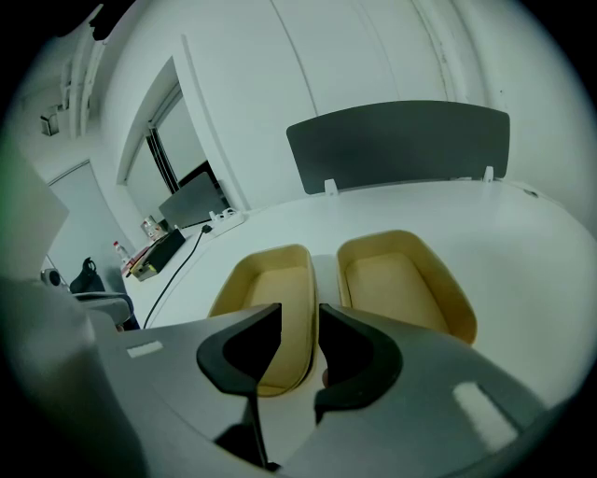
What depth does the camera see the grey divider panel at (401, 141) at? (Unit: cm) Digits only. 30.3
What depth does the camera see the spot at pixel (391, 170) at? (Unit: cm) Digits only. 36.4
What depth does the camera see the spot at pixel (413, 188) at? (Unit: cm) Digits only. 34.8
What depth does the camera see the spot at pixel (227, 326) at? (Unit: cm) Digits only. 6.3
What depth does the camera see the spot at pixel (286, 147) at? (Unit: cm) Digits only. 50.6
